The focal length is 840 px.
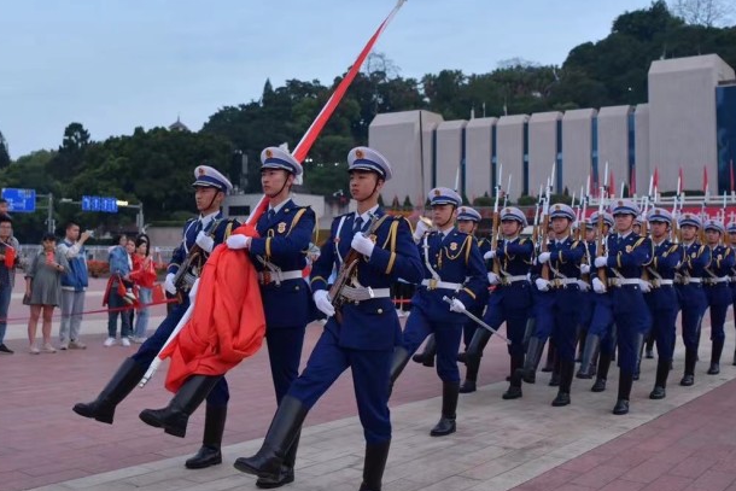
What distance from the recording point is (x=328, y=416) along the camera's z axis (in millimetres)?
7514

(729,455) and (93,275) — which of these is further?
(93,275)

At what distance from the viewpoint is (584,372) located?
998 cm

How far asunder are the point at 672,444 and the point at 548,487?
193cm

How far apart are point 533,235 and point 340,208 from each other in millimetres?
49149

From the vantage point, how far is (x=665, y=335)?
905cm

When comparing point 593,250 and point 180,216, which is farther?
point 180,216

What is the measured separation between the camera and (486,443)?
6679 millimetres

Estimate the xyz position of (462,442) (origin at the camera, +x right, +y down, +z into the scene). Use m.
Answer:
(0.72, 1.51, 6.69)

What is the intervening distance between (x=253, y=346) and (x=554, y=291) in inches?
188

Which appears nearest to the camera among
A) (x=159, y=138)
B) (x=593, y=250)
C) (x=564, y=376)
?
(x=564, y=376)

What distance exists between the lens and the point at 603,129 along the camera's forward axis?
57.0m

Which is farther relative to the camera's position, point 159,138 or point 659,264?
point 159,138

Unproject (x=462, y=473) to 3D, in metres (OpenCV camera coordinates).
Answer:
(0.61, 1.49, 5.71)

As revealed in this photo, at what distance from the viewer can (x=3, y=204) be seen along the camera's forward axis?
466 inches

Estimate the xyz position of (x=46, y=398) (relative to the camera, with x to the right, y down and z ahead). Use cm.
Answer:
(-308, 146, 801)

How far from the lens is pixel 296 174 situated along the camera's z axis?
5.46 meters

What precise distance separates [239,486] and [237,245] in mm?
1465

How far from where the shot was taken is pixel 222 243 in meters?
5.37

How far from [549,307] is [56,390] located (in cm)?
516

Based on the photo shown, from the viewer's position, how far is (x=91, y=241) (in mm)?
56168

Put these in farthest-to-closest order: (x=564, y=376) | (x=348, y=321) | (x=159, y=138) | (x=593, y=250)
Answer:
1. (x=159, y=138)
2. (x=593, y=250)
3. (x=564, y=376)
4. (x=348, y=321)

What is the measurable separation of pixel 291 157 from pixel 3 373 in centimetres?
593
